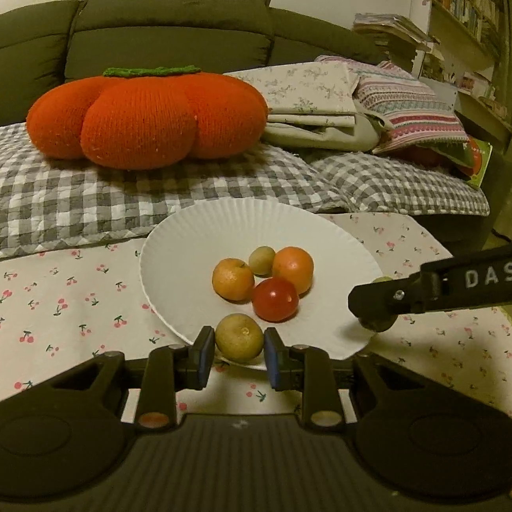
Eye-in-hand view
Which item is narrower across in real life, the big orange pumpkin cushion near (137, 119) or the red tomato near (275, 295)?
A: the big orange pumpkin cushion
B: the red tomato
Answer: B
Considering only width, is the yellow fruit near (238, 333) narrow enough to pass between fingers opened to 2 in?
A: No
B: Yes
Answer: B
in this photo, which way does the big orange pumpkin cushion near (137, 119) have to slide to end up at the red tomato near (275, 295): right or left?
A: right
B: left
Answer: A
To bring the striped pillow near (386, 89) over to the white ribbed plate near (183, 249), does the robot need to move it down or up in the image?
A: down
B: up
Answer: A
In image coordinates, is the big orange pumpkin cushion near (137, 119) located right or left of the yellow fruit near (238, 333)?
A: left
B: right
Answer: A
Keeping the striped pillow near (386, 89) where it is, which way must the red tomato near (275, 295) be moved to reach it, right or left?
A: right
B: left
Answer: A
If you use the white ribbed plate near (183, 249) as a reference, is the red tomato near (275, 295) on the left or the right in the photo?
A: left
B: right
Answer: B
